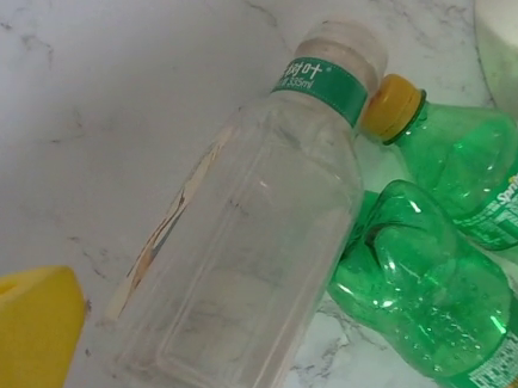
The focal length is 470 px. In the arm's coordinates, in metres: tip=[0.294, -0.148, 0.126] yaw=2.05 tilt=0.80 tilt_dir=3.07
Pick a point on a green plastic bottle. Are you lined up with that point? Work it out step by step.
Green plastic bottle: at (504, 180)
Going straight down, the gripper lands at: (219, 263)
Gap right in the picture ~ 0.124 m
Gap up in the picture ~ 0.031 m
Picture right, in the arm's axes = (cos(yaw), sin(yaw)) = (cos(2.05), sin(2.05)) = (-0.461, 0.887)
Picture up, in the arm's axes = (-sin(yaw), cos(yaw)) = (-0.887, -0.461)
Move = gap right * picture right + gap up * picture up = 0.124 * (-0.461, 0.887) + 0.031 * (-0.887, -0.461) = (-0.085, 0.096) m
New position = tip + move = (0.294, -0.148) + (-0.085, 0.096) = (0.209, -0.052) m
Length of the move = sqrt((-0.085)**2 + 0.096**2) = 0.128 m
Lined up (within 0.02 m)? 0.128 >= 0.02, so no
